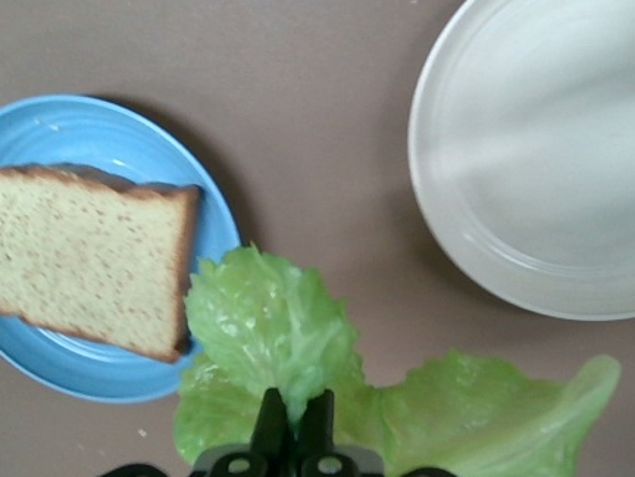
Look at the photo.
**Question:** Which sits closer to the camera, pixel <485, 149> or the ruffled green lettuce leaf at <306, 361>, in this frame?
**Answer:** The ruffled green lettuce leaf at <306, 361>.

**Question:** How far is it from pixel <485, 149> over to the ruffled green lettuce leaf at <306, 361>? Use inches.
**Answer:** 7.7 inches.

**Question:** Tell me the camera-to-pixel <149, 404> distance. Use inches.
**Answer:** 16.3 inches.

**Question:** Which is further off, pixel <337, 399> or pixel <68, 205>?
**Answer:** Pixel <68, 205>.

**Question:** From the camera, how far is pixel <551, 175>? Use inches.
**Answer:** 12.0 inches.

